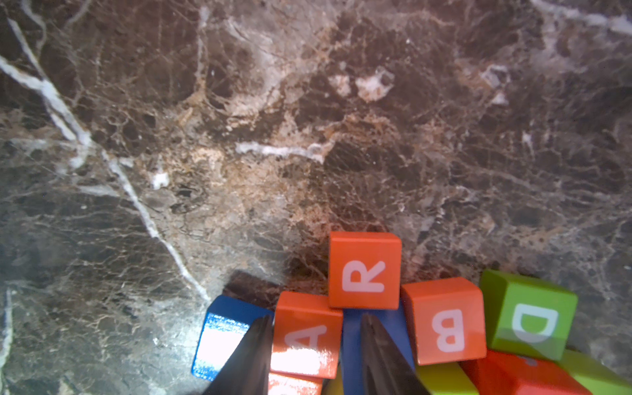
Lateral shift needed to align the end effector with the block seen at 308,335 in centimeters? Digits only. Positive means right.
-0.2

